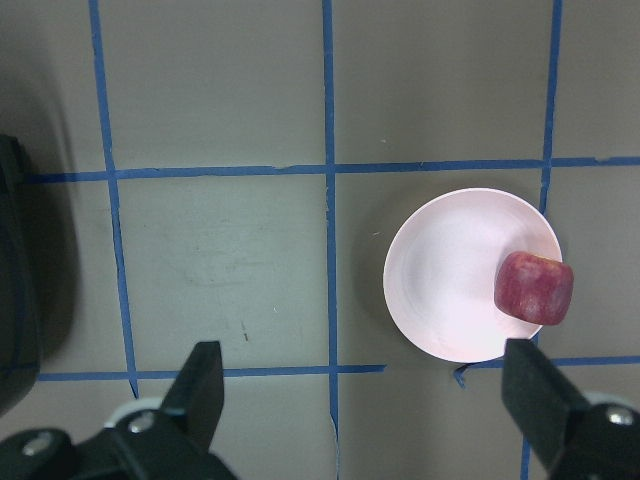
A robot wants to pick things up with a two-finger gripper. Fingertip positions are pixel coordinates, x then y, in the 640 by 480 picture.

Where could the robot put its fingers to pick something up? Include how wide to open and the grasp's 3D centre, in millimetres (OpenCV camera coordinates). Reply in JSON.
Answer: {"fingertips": [[526, 325], [539, 246]], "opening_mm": 86, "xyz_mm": [216, 51, 494]}

